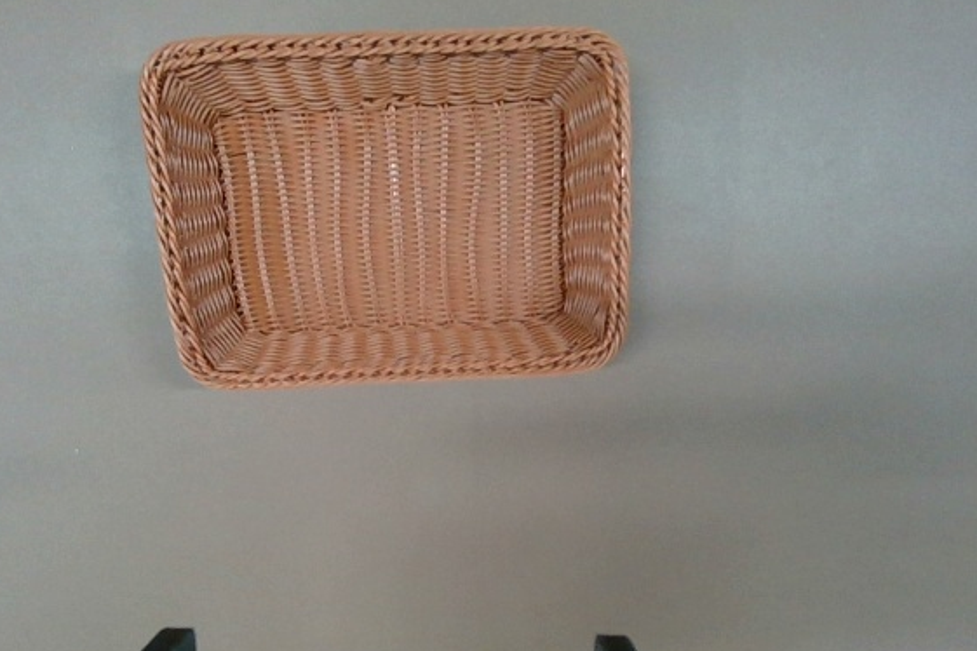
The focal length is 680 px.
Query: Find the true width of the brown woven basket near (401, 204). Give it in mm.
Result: about 245 millimetres
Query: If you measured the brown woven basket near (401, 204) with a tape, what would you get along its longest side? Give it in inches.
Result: about 13.7 inches
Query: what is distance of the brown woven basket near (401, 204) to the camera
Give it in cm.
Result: about 55.0 centimetres
